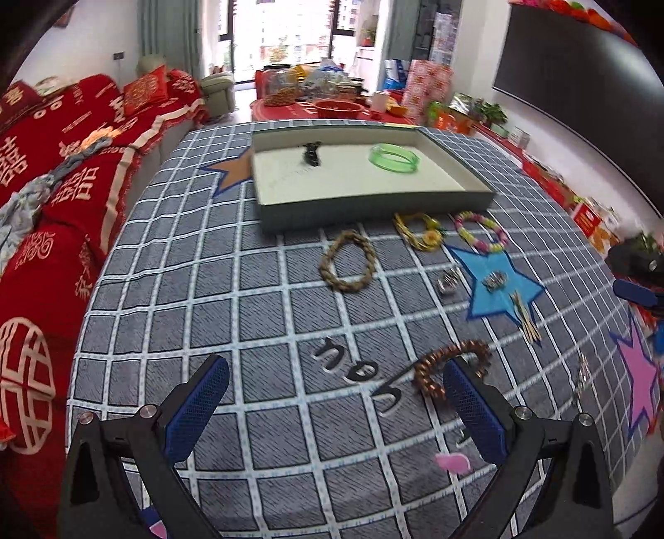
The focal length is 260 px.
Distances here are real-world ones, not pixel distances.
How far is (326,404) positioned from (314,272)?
0.341 ft

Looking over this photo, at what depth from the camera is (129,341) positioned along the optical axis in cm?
15.2

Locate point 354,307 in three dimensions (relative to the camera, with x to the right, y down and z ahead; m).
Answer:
(0.014, 0.017, 0.189)

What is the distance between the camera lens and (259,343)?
16.5cm

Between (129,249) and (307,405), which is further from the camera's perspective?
(129,249)

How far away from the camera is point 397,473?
0.385ft

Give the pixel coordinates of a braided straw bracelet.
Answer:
(347, 260)

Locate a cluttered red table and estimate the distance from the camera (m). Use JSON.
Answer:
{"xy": [294, 112], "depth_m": 0.870}

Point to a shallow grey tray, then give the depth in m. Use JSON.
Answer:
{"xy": [373, 205], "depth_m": 0.234}

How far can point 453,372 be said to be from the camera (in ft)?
0.319

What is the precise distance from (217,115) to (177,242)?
2.467 m

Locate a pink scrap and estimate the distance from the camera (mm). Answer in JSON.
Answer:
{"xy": [452, 461], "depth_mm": 120}

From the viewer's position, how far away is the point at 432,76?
70.06 inches

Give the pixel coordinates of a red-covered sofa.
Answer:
(81, 214)

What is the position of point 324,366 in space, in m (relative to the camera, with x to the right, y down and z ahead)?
(-0.007, 0.053, 0.159)

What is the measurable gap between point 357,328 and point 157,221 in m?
0.250

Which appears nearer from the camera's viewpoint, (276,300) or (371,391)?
(371,391)

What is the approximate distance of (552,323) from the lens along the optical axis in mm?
191

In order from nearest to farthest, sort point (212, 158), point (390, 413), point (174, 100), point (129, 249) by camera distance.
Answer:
point (390, 413), point (129, 249), point (212, 158), point (174, 100)

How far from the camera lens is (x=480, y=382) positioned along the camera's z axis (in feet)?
0.267

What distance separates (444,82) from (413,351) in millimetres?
2835

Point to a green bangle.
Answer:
(393, 161)

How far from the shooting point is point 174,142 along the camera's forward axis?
4.151 ft
